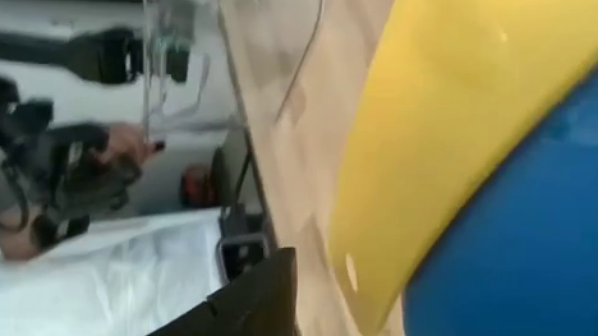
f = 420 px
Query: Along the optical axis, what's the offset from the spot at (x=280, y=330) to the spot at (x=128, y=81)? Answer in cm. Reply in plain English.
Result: The spot at (x=128, y=81) sits deeper in the scene than the spot at (x=280, y=330), by 67.3 centimeters.
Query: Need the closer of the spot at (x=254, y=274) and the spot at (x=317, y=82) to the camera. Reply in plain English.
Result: Looking at the spot at (x=254, y=274) and the spot at (x=317, y=82), what sits nearer the lens is the spot at (x=254, y=274).
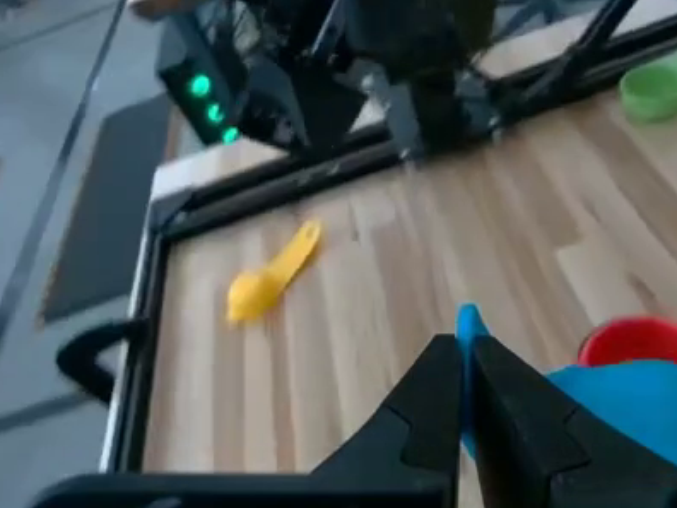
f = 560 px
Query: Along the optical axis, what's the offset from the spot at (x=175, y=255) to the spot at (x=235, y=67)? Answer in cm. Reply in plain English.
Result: The spot at (x=235, y=67) sits deeper in the scene than the spot at (x=175, y=255), by 130.8 centimeters.
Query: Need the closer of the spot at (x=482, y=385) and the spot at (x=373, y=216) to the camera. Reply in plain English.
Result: Looking at the spot at (x=482, y=385) and the spot at (x=373, y=216), what sits nearer the lens is the spot at (x=482, y=385).
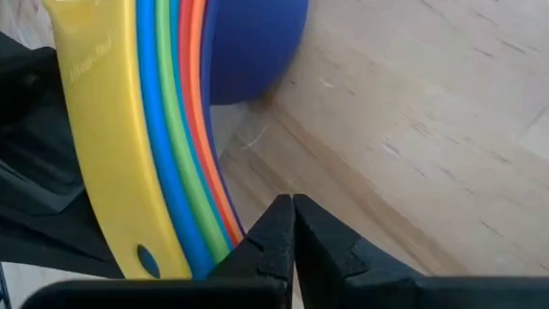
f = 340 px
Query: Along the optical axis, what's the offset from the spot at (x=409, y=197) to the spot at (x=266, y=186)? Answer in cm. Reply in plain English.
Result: The spot at (x=266, y=186) sits deeper in the scene than the spot at (x=409, y=197), by 3.6 centimeters.
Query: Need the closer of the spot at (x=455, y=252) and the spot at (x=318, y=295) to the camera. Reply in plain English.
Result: Looking at the spot at (x=455, y=252) and the spot at (x=318, y=295), what sits nearer the lens is the spot at (x=318, y=295).
